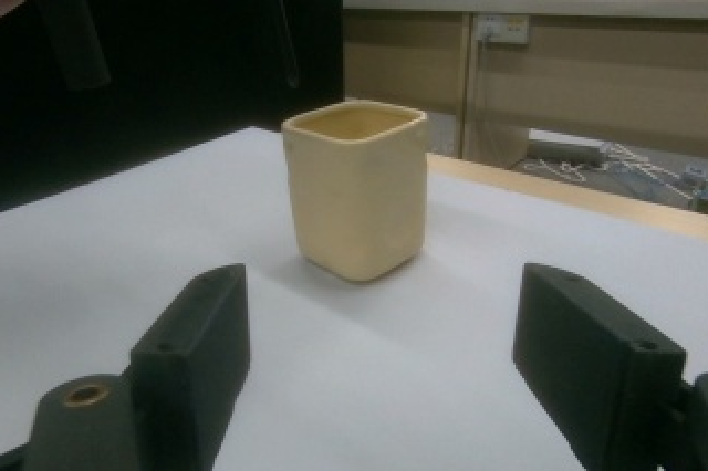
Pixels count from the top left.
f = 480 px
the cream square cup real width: 9.6 cm
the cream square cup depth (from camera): 29.1 cm
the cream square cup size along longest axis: 13.5 cm
